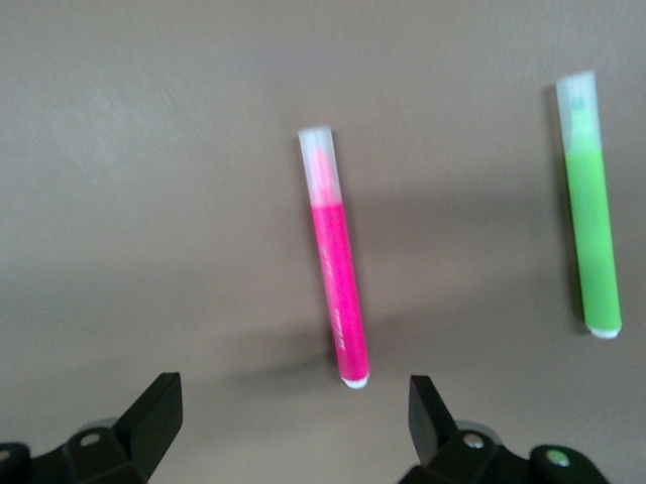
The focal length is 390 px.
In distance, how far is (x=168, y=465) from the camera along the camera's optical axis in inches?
8.79

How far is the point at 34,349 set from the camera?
210 mm

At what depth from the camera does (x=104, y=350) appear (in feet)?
0.689

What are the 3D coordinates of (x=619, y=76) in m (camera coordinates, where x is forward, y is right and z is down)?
(0.186, 0.141, -0.081)

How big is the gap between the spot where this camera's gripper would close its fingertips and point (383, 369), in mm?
66

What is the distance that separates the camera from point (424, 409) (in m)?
0.125

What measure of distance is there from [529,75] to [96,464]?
225 mm

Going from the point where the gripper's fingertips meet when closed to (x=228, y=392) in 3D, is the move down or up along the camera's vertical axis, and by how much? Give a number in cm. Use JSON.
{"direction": "down", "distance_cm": 2.3}

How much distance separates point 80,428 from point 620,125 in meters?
0.328

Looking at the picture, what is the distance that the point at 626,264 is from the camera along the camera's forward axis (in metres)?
0.204

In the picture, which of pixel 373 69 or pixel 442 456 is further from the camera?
pixel 373 69

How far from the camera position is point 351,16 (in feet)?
0.592

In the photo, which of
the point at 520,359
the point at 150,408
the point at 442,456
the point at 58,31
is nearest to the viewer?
the point at 442,456

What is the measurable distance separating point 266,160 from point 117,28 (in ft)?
0.300

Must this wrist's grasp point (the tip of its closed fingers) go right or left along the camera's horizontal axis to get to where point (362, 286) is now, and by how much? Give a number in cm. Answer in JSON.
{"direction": "right", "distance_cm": 3.0}

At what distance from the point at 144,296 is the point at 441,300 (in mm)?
156

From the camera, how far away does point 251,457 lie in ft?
0.731

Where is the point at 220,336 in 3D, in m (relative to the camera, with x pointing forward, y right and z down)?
(0.209, -0.056, 0.050)

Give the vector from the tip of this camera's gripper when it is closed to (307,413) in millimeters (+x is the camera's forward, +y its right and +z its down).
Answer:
(54, 1, 36)

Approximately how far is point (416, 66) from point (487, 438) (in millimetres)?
159

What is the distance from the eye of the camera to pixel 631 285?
0.206m

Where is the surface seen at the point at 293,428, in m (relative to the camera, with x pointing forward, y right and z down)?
(0.220, -0.018, 0.104)

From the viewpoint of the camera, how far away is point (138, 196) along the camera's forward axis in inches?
7.68

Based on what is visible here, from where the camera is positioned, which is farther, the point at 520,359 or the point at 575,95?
the point at 520,359

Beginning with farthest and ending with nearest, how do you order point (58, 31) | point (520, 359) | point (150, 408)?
point (520, 359), point (58, 31), point (150, 408)

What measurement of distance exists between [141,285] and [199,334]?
3.9cm

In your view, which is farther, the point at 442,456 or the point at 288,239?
the point at 288,239
